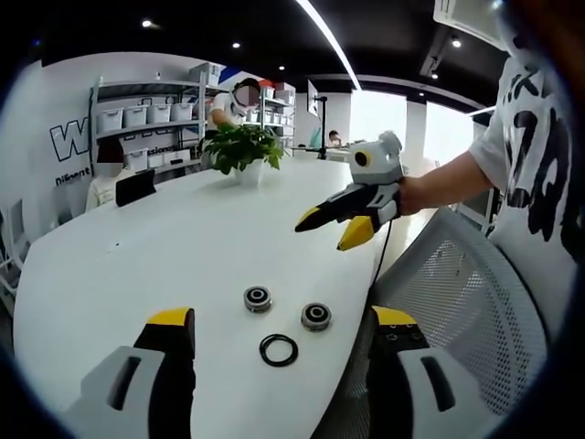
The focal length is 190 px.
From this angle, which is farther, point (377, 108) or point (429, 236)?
point (377, 108)

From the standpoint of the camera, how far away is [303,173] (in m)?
1.17

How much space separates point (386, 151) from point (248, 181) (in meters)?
0.75

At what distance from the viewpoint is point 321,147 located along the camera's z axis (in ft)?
6.76

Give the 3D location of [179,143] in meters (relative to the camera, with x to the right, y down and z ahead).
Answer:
(-1.727, -1.244, 2.499)

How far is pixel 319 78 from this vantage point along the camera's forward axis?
13.904ft

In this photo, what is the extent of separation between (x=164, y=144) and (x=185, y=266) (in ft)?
9.48

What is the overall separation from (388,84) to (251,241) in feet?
18.47

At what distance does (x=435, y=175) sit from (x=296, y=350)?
0.34m

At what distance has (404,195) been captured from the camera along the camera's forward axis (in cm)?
25.3

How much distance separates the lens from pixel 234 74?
299.9cm

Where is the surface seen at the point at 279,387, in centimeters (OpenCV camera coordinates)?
(-1.2, 18.7, 16.0)

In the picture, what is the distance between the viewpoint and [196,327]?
0.740 ft

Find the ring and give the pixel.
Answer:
[279, 364]

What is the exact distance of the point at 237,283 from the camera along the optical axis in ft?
1.04

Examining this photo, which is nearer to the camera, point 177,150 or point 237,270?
point 237,270

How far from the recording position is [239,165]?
32.50 inches

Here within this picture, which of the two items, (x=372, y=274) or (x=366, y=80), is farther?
(x=366, y=80)
